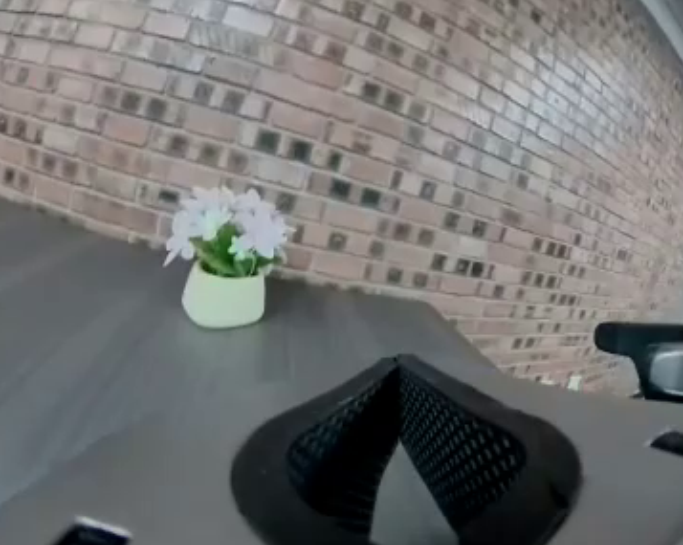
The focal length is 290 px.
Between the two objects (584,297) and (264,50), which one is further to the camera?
(584,297)

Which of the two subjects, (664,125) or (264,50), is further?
(664,125)

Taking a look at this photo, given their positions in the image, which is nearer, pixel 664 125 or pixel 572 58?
pixel 572 58

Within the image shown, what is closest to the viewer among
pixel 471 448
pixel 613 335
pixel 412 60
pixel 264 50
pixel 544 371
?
pixel 471 448

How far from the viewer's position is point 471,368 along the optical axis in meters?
0.493

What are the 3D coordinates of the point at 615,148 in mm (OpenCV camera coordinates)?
(1094, -457, 760)

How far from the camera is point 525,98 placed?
2.101ft

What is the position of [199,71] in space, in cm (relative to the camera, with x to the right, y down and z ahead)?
(-33.1, -41.4, 52.0)

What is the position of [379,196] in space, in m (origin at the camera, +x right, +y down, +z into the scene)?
(0.090, -0.185, 0.680)

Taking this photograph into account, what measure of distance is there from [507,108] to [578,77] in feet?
1.300

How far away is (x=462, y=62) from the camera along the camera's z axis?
58.1cm

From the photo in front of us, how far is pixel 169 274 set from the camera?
55.2 centimetres

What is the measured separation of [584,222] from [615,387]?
1.360m

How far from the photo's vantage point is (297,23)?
507 millimetres

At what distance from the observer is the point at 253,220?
39.3 centimetres

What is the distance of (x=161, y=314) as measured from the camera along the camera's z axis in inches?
16.87

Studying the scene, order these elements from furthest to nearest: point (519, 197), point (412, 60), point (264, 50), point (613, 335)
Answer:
point (519, 197), point (412, 60), point (264, 50), point (613, 335)

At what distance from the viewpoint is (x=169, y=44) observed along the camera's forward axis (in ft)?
1.594

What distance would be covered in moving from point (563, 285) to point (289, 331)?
3.319 feet

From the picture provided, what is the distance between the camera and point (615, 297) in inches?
40.82

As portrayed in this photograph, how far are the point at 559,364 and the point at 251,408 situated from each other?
131.5 cm

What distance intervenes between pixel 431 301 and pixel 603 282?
906 mm

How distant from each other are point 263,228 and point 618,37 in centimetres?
154.2
